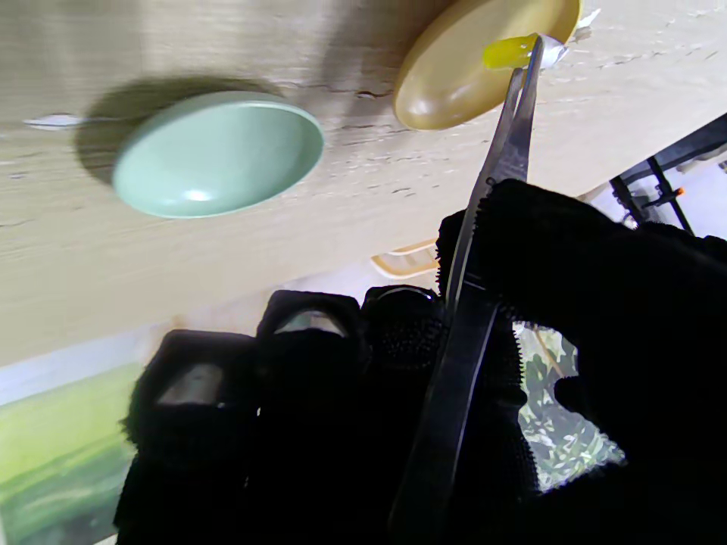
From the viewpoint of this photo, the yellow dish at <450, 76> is 225 millimetres away.
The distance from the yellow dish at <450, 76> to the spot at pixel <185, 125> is 139 millimetres.
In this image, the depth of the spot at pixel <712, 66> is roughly 387 millimetres.
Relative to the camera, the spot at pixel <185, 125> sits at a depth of 187 millimetres.
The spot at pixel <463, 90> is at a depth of 236 millimetres.
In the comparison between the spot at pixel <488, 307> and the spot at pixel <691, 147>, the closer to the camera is the spot at pixel <488, 307>.
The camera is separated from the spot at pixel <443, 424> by 80 millimetres.
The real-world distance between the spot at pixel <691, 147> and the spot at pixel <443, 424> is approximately 1540 millimetres.
